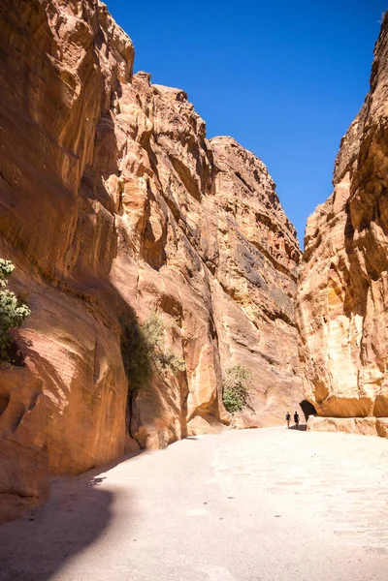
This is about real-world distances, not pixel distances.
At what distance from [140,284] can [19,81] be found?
9.98 metres

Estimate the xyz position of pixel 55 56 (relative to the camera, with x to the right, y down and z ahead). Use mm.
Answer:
(-4972, -8426, 13383)

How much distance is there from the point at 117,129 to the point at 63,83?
33.4 feet

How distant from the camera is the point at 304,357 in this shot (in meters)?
21.5

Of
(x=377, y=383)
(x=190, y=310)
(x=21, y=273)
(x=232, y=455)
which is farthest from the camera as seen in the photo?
(x=190, y=310)

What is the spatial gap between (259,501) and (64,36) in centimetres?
1693

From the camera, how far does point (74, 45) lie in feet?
47.8

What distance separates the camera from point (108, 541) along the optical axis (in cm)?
383

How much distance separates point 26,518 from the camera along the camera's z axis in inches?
168

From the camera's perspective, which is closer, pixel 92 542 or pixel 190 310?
pixel 92 542

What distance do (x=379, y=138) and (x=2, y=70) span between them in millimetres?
13093

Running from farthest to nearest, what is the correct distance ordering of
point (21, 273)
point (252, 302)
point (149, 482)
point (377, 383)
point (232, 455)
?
point (252, 302), point (377, 383), point (232, 455), point (21, 273), point (149, 482)

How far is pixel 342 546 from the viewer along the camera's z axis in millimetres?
3619

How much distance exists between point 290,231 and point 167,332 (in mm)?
50108

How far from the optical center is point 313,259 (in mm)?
22641

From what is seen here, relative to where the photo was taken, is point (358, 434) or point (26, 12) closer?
point (26, 12)

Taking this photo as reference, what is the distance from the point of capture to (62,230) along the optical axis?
35.9ft

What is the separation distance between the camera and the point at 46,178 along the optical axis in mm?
10461

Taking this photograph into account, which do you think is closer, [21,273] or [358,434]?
[21,273]

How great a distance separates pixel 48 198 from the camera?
10.1 m

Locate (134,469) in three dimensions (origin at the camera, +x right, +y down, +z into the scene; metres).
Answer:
(-1.32, 3.96, 8.24)

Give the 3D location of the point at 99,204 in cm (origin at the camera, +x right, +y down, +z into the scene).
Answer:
(-416, -377, 1636)

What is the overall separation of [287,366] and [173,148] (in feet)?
82.9
